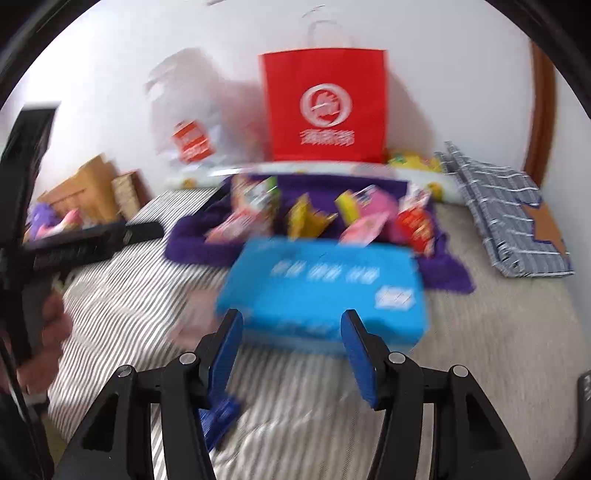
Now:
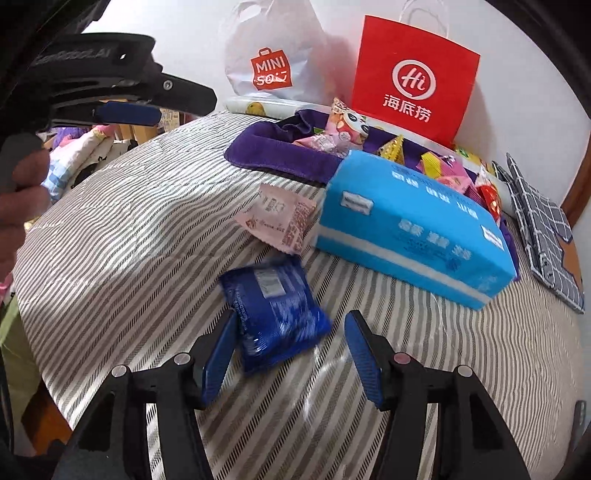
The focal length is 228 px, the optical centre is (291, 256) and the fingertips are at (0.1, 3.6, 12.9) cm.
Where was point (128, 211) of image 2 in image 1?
[103, 329]
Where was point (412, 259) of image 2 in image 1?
[311, 340]
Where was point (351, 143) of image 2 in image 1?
[256, 224]
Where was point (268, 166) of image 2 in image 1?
[196, 262]
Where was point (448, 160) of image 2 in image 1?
[366, 194]
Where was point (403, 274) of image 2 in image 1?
[312, 349]
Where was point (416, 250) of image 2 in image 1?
[307, 336]
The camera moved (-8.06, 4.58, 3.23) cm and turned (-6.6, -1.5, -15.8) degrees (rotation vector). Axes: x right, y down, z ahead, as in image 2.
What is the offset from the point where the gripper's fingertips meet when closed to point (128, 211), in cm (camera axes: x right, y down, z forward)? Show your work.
In image 1: (103, 329)
Lens distortion: too large to triangulate
Depth by eye: about 18.2 cm
Right of the camera: about -16.3 cm
Down from the camera: about -4.5 cm
From the fingertips = (right, down, depth) - fingertips = (-16.3, -4.5, 18.2) - (0.1, 3.6, 12.9) = (-16.4, -8.1, 5.3) cm
Between the fingers? no
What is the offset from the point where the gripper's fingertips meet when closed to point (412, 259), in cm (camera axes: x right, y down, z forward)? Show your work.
In image 1: (311, 340)
Lens distortion: too large to triangulate
Depth by eye: about 14.0 cm
Right of the camera: about 8.3 cm
Down from the camera: about 0.2 cm
From the fingertips = (right, down, depth) - fingertips = (8.3, 0.2, 14.0) - (0.1, 3.6, 12.9) = (8.2, -3.4, 1.1) cm
Between the fingers? no
